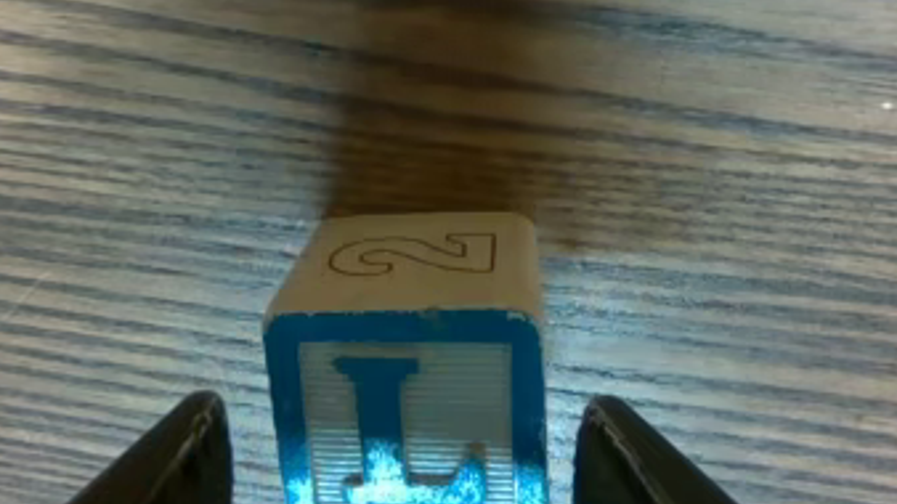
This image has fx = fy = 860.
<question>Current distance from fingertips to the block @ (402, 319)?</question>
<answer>15mm</answer>
